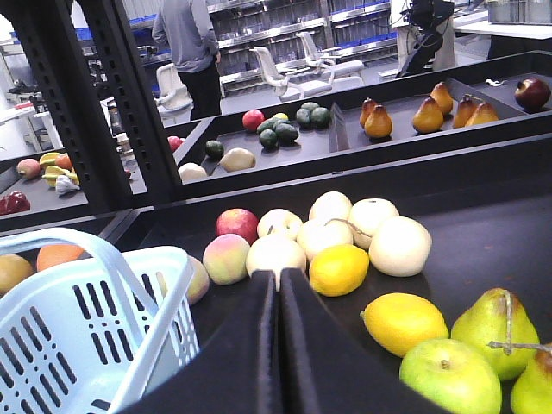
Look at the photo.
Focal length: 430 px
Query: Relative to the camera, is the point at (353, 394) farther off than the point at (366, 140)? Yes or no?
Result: No
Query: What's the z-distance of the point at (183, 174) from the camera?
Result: 40.8 inches
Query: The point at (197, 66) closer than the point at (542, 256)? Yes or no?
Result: No
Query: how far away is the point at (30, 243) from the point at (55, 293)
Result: 8.0 inches
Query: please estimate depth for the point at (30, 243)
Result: 12.1 inches
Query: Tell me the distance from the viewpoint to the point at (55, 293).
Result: 19.0 inches
